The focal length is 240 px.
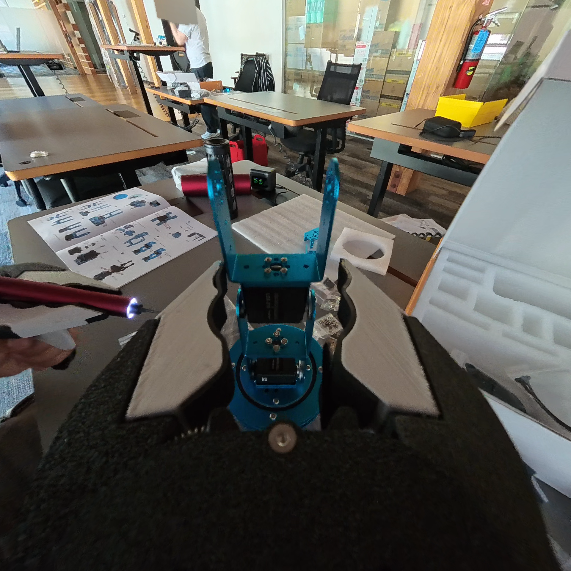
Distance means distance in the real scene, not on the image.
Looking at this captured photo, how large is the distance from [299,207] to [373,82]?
14.040 ft

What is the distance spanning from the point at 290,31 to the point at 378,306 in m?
6.07

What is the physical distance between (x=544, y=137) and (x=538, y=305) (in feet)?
0.85

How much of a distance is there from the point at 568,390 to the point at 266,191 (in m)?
0.77

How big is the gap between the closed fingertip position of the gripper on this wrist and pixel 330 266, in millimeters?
371

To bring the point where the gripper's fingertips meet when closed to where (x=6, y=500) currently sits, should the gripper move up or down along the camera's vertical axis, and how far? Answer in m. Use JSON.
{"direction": "down", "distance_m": 0.324}

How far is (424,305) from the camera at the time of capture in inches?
13.78

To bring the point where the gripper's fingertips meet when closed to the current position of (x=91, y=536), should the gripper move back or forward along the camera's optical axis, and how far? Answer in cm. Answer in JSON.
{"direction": "back", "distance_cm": 11.3}

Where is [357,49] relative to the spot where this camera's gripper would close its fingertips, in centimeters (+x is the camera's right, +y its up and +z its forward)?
(107.9, 353.1, 344.3)

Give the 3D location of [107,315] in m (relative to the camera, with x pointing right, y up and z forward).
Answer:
(-0.164, -0.028, 0.220)

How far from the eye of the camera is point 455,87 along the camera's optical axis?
195.1 cm

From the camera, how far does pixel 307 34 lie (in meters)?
4.03

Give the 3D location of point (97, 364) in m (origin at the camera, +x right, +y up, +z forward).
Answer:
(-0.274, -0.116, 0.349)

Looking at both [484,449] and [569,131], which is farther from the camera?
[569,131]

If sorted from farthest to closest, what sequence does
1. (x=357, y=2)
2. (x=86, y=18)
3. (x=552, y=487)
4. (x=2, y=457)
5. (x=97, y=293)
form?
(x=86, y=18)
(x=357, y=2)
(x=2, y=457)
(x=552, y=487)
(x=97, y=293)

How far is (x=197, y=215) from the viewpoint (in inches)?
25.86

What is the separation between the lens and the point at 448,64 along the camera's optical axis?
5.947 ft

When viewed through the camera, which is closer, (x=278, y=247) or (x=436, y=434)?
(x=436, y=434)

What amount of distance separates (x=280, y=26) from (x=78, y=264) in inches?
232.01

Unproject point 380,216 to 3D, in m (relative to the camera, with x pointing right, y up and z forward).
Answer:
(0.869, 0.629, 2.198)

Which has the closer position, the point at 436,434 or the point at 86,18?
the point at 436,434

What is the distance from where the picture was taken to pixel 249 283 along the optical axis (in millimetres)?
140

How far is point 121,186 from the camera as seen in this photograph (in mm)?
1509

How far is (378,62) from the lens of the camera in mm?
3472

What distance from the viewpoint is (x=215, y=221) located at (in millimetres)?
109

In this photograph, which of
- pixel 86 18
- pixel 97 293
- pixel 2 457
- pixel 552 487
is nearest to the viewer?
pixel 97 293
